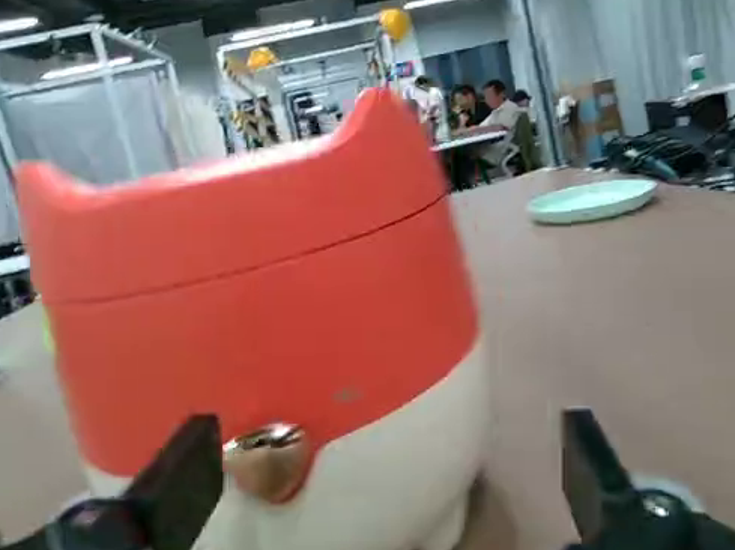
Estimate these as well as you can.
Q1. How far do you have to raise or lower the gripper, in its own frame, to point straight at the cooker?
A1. up 0.3 in

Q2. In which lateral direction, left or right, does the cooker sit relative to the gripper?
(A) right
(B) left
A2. B

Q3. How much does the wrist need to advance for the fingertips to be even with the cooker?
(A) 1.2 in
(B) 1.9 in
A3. A

